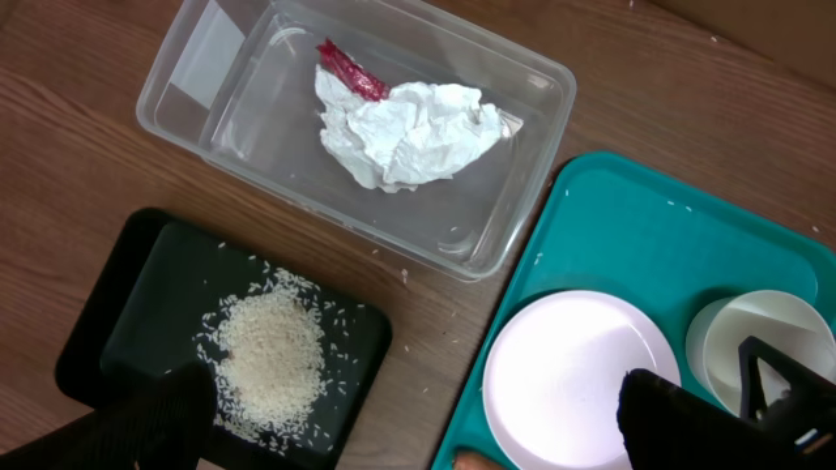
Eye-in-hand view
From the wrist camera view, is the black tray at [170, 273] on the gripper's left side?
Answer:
yes
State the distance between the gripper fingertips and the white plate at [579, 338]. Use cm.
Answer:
36.3 centimeters
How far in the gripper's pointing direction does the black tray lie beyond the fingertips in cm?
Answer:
29.2 centimeters
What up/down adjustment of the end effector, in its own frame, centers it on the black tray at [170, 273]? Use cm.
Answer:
down by 14.8 centimeters
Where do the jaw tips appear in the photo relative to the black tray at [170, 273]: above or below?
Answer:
below
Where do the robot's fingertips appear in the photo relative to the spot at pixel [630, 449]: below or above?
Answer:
above
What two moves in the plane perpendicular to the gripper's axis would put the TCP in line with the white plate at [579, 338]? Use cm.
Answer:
right by 15.7 centimeters / down by 20.1 centimeters
